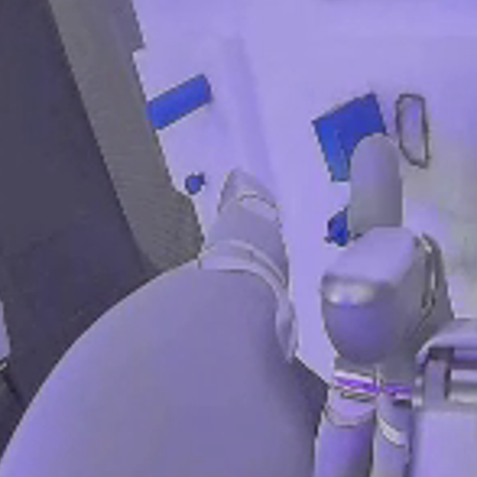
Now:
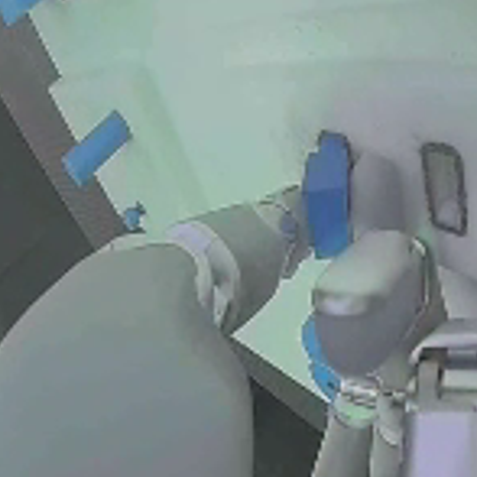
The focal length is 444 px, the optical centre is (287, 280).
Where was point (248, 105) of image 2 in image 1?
[334, 74]
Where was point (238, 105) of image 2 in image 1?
[324, 74]
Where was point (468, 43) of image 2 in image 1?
out of view
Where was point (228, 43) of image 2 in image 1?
[326, 15]
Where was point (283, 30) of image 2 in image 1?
[380, 6]
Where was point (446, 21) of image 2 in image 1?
out of view
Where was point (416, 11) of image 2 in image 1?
out of view
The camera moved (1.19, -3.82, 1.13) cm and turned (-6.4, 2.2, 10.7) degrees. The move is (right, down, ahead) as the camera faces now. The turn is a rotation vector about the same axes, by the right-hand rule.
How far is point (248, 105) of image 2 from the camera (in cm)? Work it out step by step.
In image 1: (334, 74)
Lens distortion: too large to triangulate
Depth ≈ 15.4 cm
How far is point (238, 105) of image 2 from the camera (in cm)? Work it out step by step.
In image 1: (324, 74)
Lens distortion: too large to triangulate
Depth ≈ 15.9 cm
